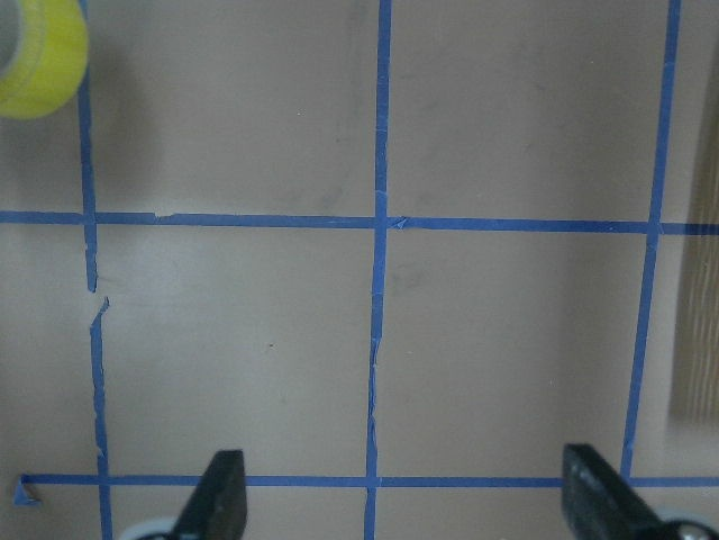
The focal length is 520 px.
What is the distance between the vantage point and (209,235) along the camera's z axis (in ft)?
1.46

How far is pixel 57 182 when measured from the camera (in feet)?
1.43

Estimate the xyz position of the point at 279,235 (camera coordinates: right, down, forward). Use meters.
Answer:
(-0.071, -0.029, 0.447)

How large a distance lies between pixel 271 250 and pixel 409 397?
7.15 inches

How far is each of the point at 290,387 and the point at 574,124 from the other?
13.17 inches

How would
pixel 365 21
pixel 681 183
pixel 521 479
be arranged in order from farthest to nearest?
pixel 521 479, pixel 681 183, pixel 365 21

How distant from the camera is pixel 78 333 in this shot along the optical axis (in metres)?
0.46

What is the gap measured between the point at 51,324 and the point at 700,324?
577mm

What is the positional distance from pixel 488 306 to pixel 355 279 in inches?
4.72

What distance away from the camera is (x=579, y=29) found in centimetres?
42.5

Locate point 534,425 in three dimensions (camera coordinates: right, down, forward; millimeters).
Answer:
(159, 144, 483)

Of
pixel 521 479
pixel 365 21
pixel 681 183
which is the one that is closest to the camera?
pixel 365 21

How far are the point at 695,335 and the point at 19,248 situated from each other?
0.60m

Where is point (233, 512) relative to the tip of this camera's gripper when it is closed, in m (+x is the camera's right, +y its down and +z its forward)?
(-0.044, 0.003, -0.028)

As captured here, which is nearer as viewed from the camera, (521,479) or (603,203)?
(603,203)

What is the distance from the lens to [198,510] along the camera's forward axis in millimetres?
113

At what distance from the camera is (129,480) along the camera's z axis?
0.48 metres

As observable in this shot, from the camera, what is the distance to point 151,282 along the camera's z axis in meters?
0.45

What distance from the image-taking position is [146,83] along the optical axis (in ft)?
1.39

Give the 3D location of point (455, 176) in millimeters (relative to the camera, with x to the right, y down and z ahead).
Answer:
(79, -80, 443)

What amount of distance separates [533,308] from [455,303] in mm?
69

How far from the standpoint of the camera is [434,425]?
1.574 ft

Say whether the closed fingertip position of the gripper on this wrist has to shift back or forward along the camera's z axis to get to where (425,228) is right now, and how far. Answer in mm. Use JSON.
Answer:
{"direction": "forward", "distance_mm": 290}

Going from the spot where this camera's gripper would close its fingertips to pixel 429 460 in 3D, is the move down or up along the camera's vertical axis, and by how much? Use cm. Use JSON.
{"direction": "down", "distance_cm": 11.9}

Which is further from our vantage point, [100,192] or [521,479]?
[521,479]

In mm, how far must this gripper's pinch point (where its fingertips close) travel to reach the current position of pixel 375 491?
361
